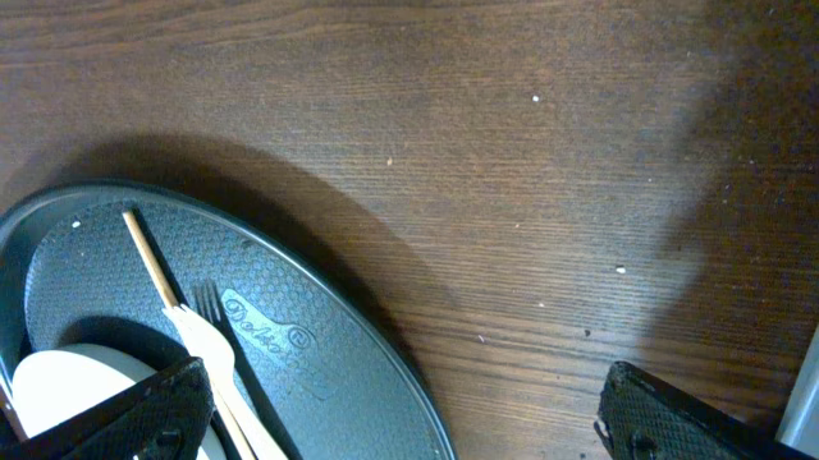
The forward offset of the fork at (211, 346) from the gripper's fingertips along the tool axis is 12.8 centimetres.
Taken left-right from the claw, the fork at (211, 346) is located 12.0 centimetres to the left.
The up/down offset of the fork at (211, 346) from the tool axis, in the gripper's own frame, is 10.0 centimetres down.
